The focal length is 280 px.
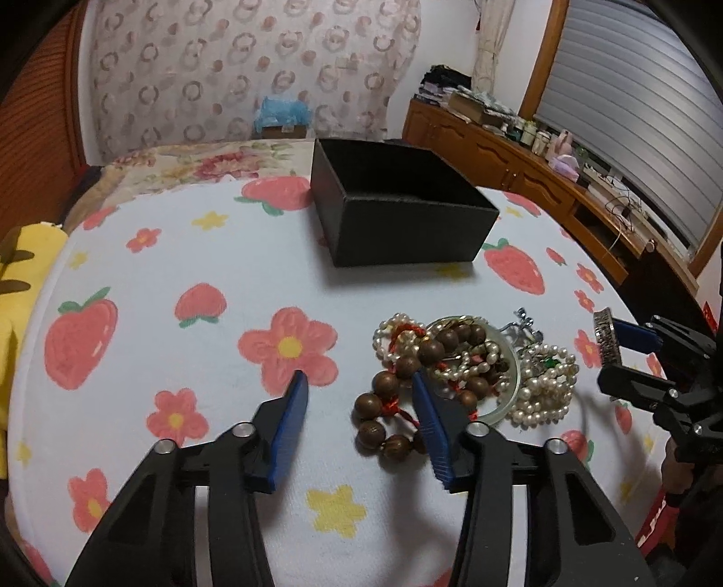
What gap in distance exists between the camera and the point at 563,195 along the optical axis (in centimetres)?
96.6

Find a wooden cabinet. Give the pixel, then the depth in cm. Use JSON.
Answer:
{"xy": [514, 164], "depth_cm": 116.6}

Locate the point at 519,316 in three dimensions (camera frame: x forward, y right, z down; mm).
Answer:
(183, 118, 7)

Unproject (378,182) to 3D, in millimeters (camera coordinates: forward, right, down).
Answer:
(275, 19, -133)

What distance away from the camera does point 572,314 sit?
22.4cm

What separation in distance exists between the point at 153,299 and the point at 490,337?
22.2cm

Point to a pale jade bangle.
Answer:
[513, 388]

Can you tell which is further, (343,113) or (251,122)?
(343,113)

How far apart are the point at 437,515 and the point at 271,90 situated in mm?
2132

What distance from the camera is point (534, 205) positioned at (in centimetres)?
39.9

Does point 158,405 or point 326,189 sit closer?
point 158,405

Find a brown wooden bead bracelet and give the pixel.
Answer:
(384, 406)

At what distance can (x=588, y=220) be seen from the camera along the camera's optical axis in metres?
0.942

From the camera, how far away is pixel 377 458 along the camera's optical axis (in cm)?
11.9

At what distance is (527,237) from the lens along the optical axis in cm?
30.3

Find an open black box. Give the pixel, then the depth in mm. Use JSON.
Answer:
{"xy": [398, 203], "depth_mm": 164}

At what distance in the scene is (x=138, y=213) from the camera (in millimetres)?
202

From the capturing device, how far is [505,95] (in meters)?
1.363

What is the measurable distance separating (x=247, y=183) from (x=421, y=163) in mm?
188

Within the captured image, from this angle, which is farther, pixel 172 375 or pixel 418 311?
pixel 418 311

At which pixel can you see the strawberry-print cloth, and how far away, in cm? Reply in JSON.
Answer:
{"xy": [180, 270], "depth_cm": 16.8}

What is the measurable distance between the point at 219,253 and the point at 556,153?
1.690 meters
